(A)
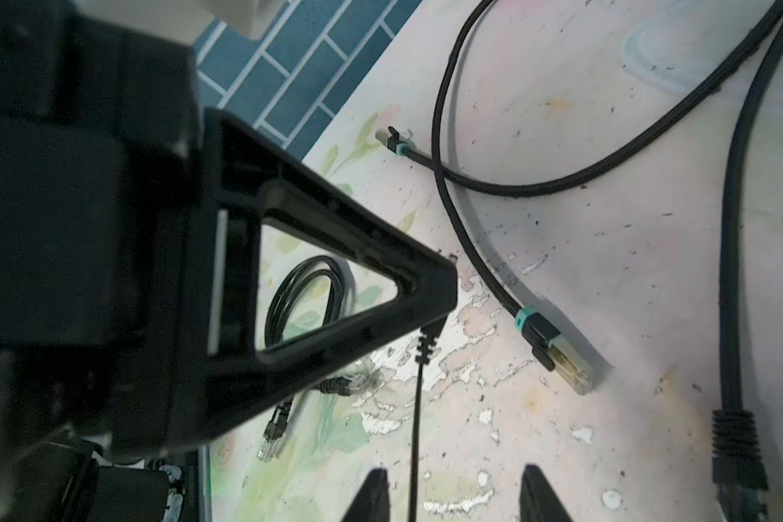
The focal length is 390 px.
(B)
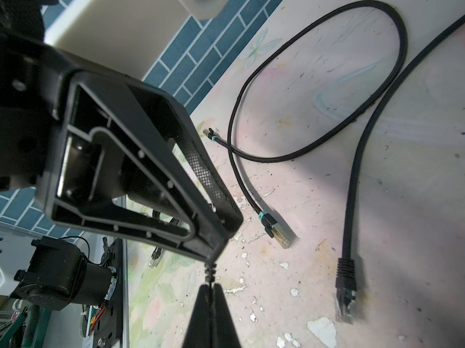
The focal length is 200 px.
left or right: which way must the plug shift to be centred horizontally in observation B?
left
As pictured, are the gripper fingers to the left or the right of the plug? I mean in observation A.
left
